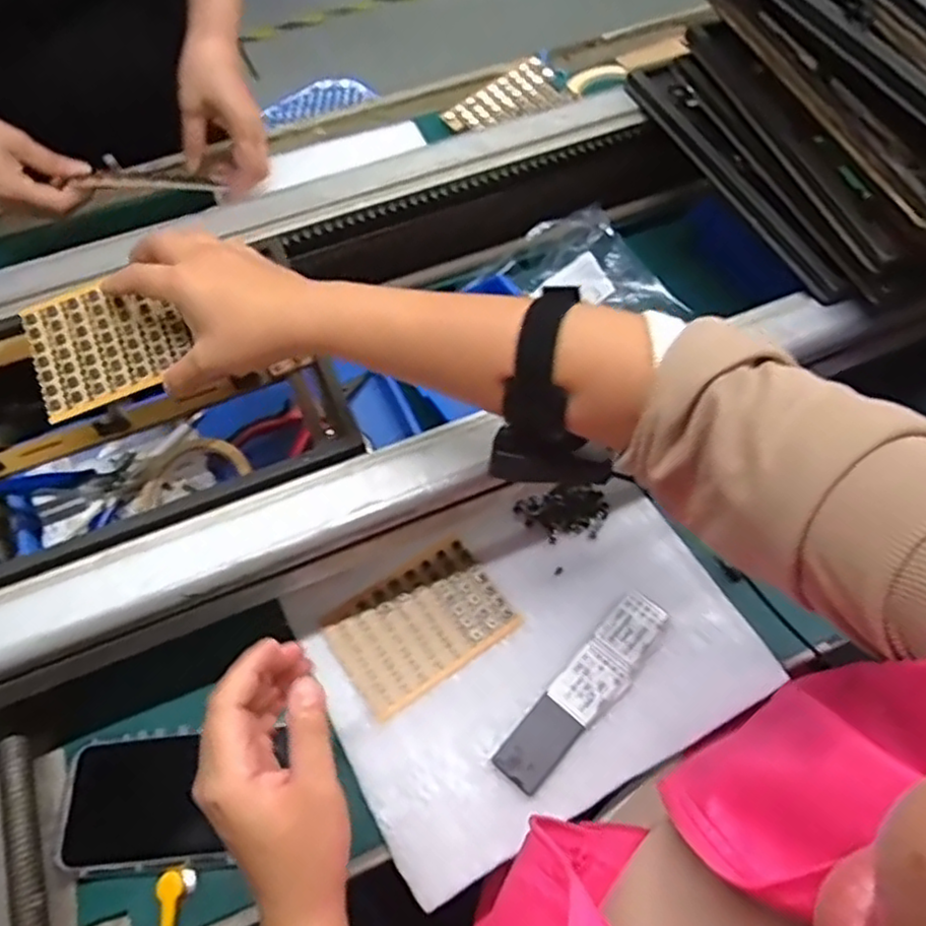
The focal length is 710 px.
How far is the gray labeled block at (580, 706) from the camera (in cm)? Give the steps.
Edge pixels: (656, 604), (510, 781)
Real size ≈ 15.3 cm
Apparent size = √((656 − 510)² + (781 − 604)²) = 229 px
Depth = focal length × real size / apparent size = 710 × 15.3 / 229 = 47.4 cm
